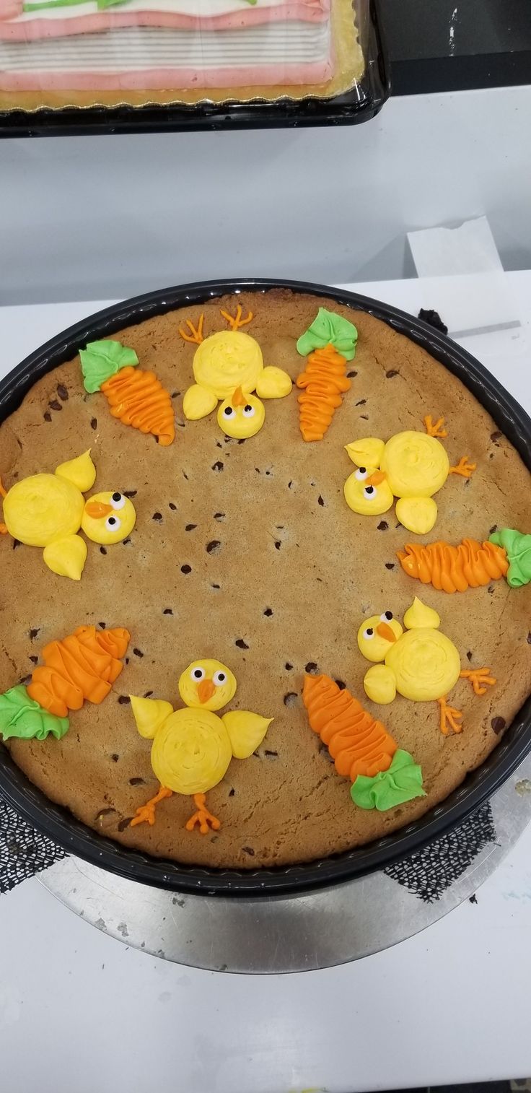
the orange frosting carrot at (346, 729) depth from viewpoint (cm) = 58.2
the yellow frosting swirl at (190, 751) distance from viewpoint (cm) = 56.3
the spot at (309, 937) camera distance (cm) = 61.0
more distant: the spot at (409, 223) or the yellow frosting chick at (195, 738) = spot at (409, 223)
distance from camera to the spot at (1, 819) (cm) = 63.5
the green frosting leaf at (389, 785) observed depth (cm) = 56.8
